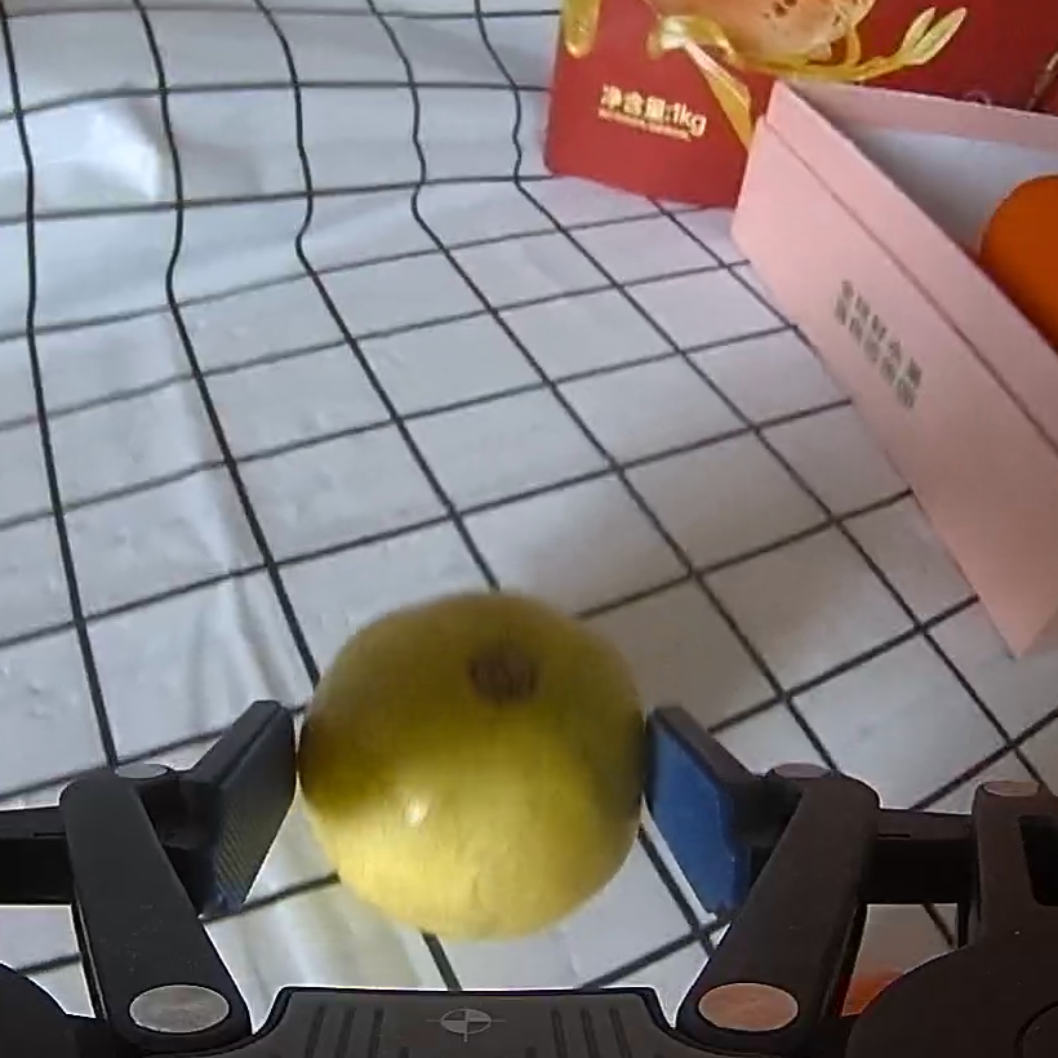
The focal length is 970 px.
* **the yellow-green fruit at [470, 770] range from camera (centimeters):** 12.2
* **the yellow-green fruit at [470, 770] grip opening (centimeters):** 4.8
